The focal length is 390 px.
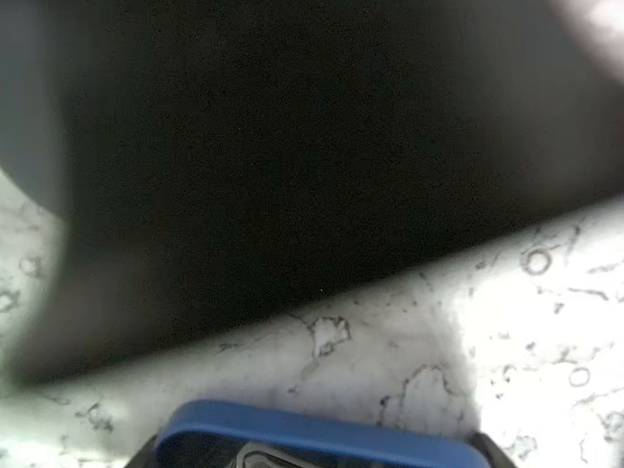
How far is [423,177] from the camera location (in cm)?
6.9

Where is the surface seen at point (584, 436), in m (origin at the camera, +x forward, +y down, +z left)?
(0.091, 0.044, -0.063)

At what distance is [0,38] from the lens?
60 mm

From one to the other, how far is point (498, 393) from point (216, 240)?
2.70 inches

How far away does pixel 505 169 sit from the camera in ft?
0.226

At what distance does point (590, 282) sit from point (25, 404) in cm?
12.4

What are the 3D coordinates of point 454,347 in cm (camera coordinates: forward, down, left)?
(8.2, 2.2, -3.0)

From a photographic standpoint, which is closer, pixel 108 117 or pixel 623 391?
pixel 108 117

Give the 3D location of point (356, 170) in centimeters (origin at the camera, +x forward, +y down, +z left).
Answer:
(6.9, -1.1, -0.8)

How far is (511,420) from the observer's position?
0.293 feet

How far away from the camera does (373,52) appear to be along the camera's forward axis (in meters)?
0.062

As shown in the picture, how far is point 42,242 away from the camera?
0.074 meters

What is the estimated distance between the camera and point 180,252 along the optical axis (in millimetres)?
75

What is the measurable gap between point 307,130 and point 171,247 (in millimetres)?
34

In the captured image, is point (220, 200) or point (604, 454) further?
point (604, 454)

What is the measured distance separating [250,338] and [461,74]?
61 millimetres

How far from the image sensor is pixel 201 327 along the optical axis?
0.081 meters

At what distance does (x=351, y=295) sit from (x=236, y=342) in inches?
1.03

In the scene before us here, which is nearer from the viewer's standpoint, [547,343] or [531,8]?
[531,8]

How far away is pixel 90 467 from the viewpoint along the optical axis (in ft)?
0.313

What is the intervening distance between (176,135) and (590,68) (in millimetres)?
69
